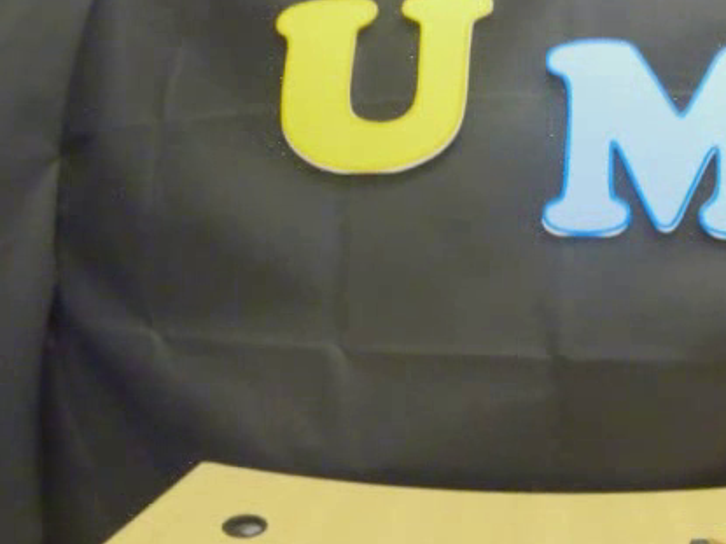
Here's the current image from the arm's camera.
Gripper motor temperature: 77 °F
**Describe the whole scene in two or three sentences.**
A creased black cloth fills most of the view, with a yellow letter U and a light blue letter M on it near the top. The M is cut off by the right edge of the photo. Along the bottom is a pale yellow, wood-like surface with a small dark round spot on it.

**I'd like to know which is nearer the camera: point (513,28) or the wooden desktop at (634,529).**
the wooden desktop at (634,529)

**Point (690,376) is how far from the camera? Roughly is fine.**
26 inches

**Is point (516,30) more remote from the camera than point (132,343)? Yes or no?**
no

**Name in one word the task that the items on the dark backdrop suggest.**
Spelling

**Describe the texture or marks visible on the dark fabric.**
The dark fabric has crisscrossing fold creases and soft wrinkles.

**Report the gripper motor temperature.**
77 °F

